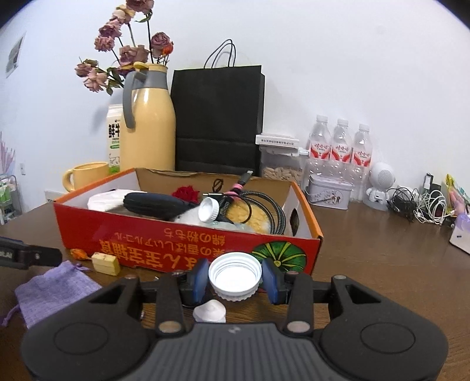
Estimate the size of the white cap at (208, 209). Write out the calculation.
Actual size ≈ 3.1 cm
Edge pixels: (206, 222), (210, 197)
Size in the image = √((210 − 206)² + (222 − 197)²) = 25 px
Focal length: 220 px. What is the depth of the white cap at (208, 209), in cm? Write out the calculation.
Distance from the camera = focal length × actual size / size in the image = 220 × 3.1 / 25 = 27.3 cm
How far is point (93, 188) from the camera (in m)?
0.30
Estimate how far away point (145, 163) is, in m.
0.44
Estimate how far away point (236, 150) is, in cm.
52.6
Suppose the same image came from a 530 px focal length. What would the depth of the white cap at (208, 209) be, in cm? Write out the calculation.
Distance from the camera = focal length × actual size / size in the image = 530 × 3.1 / 25 = 65.7 cm
